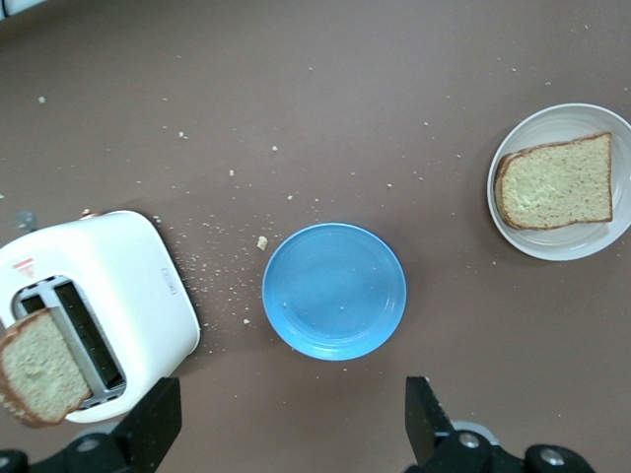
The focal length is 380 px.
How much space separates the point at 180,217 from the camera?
1.780 ft

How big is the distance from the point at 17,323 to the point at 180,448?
0.355m

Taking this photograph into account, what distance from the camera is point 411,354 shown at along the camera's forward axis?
0.561 meters

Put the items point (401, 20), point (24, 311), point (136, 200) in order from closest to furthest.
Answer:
1. point (24, 311)
2. point (401, 20)
3. point (136, 200)

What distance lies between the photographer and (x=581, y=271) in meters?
0.525

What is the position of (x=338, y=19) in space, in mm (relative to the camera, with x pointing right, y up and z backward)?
(25, 283, -485)

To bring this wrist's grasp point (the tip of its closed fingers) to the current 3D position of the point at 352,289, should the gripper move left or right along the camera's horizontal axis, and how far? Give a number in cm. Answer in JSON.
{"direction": "right", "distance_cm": 5.8}

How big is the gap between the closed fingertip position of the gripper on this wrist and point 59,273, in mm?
350

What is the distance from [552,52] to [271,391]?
1.987 ft

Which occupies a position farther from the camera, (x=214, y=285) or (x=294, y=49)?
(x=214, y=285)

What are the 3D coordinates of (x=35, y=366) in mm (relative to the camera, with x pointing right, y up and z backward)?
(-279, -123, -372)

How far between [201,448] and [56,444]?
245mm

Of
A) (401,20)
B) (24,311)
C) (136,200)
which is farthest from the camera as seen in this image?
(136,200)

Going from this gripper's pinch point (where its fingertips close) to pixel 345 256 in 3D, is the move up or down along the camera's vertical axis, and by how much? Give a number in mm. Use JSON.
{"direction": "up", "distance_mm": 40}

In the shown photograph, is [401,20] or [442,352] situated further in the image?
[442,352]

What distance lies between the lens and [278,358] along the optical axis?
1.882 feet

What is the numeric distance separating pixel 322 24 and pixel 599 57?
35.1cm

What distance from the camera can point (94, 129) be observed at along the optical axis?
52.6 cm

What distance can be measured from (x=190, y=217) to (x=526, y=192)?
45.4cm

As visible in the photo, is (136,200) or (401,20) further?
(136,200)

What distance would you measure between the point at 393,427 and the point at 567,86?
53.4 centimetres

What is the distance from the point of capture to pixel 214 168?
1.731ft

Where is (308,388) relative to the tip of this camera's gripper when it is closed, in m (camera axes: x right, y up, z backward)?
(-0.006, -0.163, -0.416)

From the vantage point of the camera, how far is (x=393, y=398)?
575 millimetres

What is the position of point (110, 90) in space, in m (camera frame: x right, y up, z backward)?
(-0.283, 0.205, -0.516)

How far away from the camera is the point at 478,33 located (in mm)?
479

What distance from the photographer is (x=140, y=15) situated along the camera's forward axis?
49.6cm
